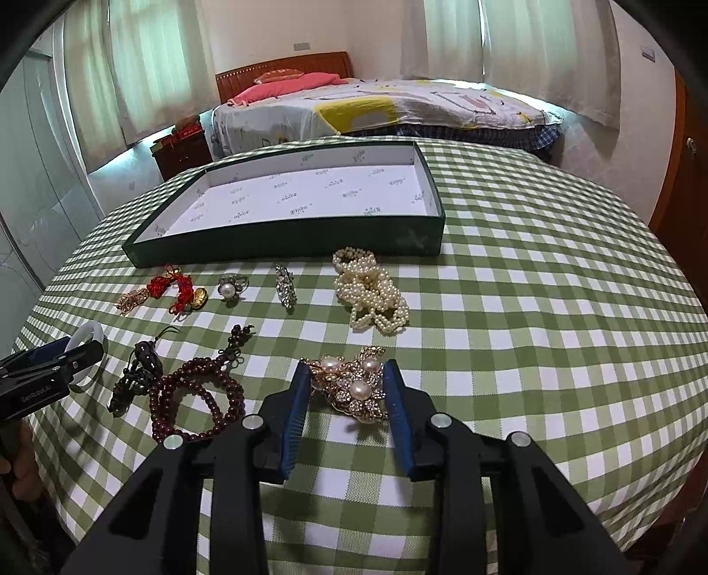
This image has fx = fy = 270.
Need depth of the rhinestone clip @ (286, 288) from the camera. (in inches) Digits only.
7.3
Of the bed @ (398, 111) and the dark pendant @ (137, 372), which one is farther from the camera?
bed
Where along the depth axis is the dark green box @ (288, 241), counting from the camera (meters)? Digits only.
0.205
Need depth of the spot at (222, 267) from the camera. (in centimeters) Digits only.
22.3
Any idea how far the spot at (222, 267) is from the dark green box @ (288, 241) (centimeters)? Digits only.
7.0
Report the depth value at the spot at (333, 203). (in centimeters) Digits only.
27.1
